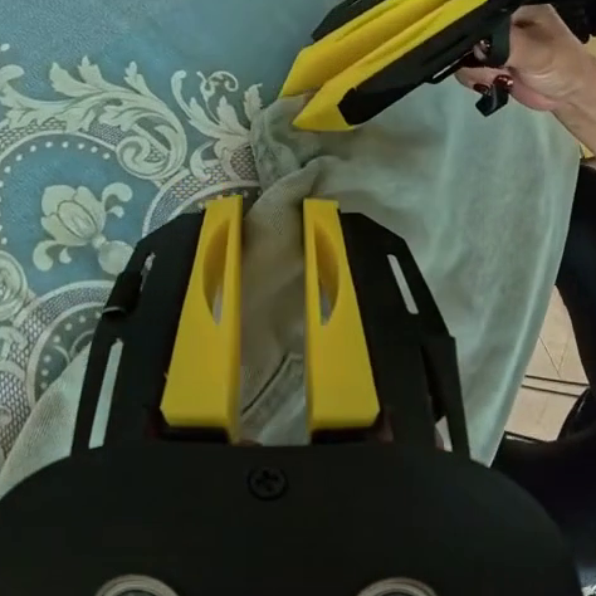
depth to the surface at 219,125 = 17.1 cm
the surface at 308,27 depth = 19.5 cm
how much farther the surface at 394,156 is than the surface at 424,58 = 10.1 cm
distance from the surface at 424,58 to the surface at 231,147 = 10.8 cm
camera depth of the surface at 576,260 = 36.5 cm
